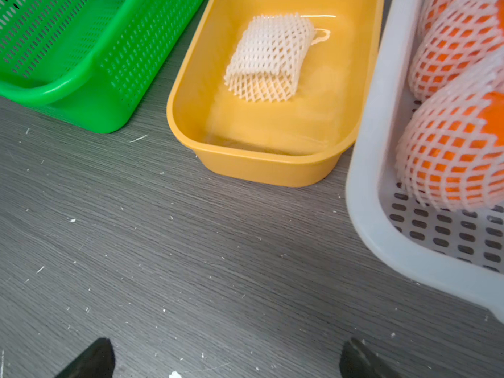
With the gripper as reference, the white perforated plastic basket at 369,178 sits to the right.
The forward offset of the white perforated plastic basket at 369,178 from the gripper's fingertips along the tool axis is 5cm.
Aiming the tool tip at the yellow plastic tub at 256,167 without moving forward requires 2cm right and 3cm up.
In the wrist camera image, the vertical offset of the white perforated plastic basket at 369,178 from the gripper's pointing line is 5cm up.
